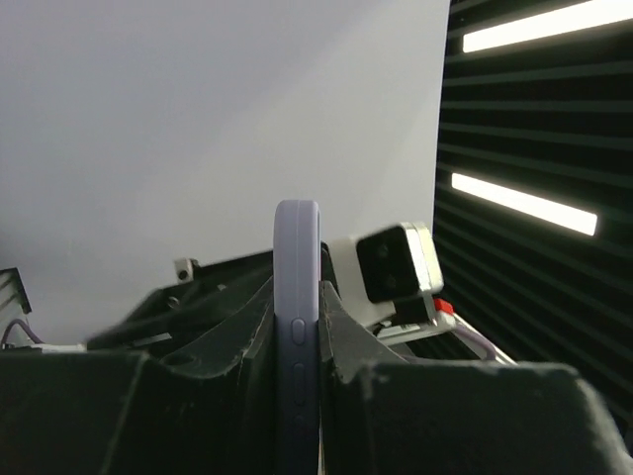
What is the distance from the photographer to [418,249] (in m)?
0.22

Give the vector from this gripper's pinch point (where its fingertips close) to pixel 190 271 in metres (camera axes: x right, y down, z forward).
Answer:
(-0.071, 0.001, 0.088)

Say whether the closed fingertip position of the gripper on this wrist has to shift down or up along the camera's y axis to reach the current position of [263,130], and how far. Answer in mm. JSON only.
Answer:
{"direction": "up", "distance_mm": 244}

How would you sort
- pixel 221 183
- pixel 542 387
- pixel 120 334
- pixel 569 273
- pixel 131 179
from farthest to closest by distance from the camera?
pixel 569 273 > pixel 221 183 > pixel 131 179 > pixel 120 334 > pixel 542 387

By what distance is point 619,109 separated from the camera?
1.66 m

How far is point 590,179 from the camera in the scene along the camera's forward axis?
72.54 inches

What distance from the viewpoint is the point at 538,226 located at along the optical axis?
89.90 inches

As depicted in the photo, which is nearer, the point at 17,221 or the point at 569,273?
the point at 17,221

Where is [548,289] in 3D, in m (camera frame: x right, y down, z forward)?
(1.423, 0.288, 2.343)

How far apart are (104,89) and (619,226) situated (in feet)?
7.12

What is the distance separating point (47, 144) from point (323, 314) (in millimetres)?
763

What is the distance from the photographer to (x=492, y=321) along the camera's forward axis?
2813 millimetres

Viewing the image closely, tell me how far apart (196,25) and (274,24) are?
5.67 inches

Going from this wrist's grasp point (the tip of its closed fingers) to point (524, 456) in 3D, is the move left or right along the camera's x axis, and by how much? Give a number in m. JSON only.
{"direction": "right", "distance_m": 0.021}

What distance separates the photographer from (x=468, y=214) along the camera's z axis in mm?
2797

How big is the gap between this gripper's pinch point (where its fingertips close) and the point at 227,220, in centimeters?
70.3

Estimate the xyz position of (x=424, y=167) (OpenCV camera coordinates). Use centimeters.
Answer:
(26.8, -18.0, 94.2)

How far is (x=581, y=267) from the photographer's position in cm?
202.7

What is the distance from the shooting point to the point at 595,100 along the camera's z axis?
177.0 centimetres

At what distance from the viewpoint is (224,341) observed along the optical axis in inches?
3.36

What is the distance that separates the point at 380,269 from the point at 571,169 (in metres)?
2.16

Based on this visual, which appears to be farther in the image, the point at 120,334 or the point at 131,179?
the point at 131,179

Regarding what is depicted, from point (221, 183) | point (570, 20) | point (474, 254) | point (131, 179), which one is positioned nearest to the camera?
point (131, 179)

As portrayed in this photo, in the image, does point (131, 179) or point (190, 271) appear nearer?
point (190, 271)

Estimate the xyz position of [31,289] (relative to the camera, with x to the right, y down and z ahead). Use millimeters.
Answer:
(-546, 91, 741)

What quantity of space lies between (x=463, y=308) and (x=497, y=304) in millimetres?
378

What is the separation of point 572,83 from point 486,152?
68.5cm
